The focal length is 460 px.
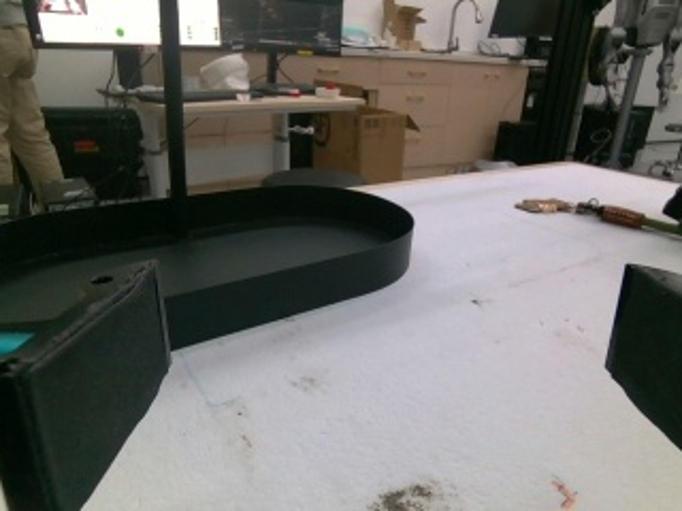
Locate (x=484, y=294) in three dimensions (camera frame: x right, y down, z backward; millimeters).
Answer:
(92, 25, -295)

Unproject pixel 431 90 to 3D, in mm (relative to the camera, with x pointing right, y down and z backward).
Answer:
(581, -1060, -2963)

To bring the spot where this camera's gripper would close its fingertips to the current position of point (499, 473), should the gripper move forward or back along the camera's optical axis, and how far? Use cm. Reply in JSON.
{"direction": "forward", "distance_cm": 5.2}

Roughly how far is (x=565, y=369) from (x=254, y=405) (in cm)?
15.0

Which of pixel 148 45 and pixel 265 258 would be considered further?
pixel 148 45

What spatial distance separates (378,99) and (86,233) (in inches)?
105.91

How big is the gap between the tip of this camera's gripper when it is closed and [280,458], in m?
0.093

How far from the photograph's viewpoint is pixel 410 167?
3.134m

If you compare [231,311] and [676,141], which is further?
[676,141]

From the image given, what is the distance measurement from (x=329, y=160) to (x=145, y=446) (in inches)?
96.64

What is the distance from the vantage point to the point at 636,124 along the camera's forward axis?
138.12 inches

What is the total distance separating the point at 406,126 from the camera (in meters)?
2.400

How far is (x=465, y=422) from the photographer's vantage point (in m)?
0.189

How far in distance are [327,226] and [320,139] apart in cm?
226.7

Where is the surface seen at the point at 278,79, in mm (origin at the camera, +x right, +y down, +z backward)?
(-283, -792, -2080)

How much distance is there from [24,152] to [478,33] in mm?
2781

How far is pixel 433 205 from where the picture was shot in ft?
1.553

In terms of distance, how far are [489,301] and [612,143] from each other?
375.2cm

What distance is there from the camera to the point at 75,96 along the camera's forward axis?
2.574 metres

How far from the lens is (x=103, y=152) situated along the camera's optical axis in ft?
7.955

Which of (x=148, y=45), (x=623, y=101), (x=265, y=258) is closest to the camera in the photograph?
(x=265, y=258)

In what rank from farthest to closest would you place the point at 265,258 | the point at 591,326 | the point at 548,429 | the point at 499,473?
1. the point at 265,258
2. the point at 591,326
3. the point at 548,429
4. the point at 499,473

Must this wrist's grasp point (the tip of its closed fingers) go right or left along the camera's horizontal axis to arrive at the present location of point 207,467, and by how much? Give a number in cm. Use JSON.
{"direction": "left", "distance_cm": 5.7}

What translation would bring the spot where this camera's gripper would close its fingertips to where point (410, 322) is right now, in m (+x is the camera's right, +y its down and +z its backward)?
(0.029, 0.030, -0.147)

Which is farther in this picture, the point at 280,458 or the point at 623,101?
the point at 623,101

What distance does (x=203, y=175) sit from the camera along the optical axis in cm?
191.1

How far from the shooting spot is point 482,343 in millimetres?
244
